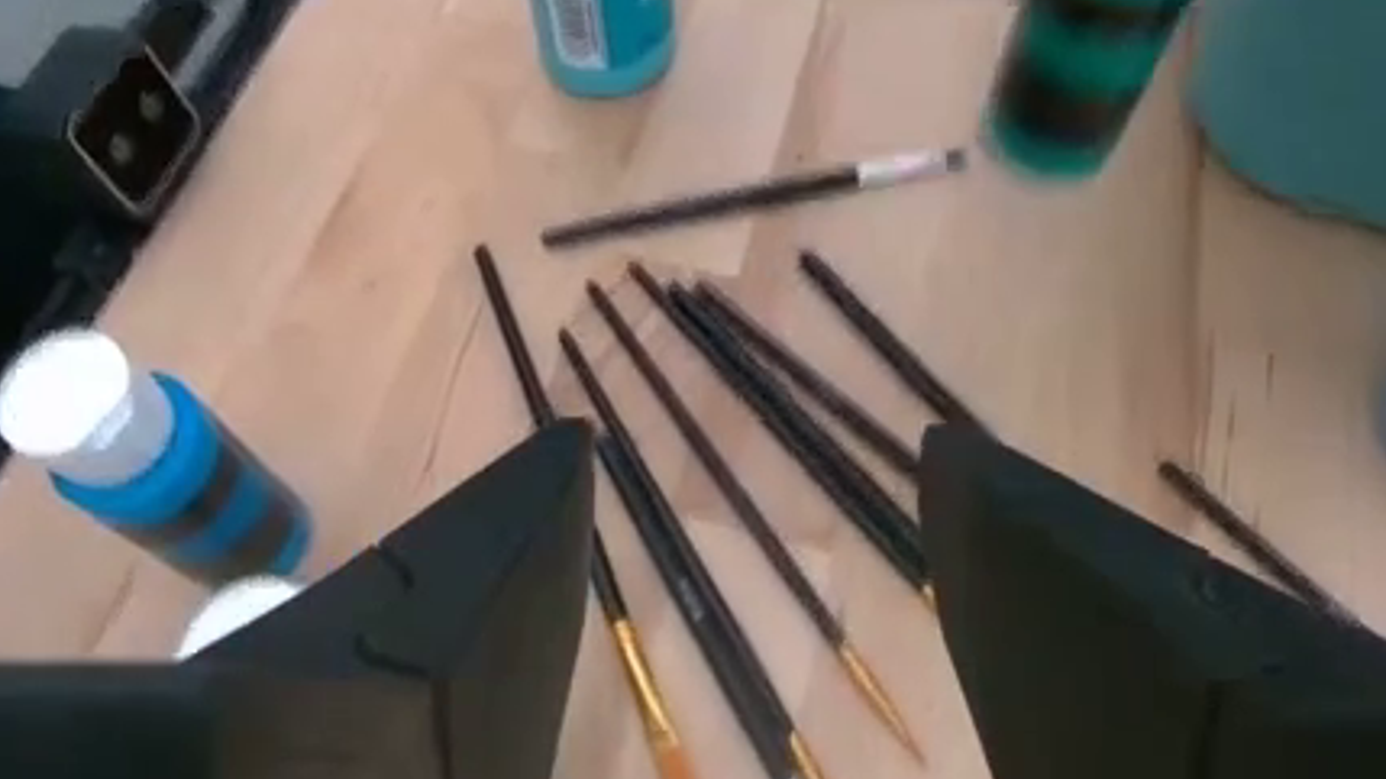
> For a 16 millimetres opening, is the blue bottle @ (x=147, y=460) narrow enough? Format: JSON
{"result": false}
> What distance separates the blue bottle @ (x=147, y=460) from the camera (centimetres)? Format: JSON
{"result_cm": 22.1}
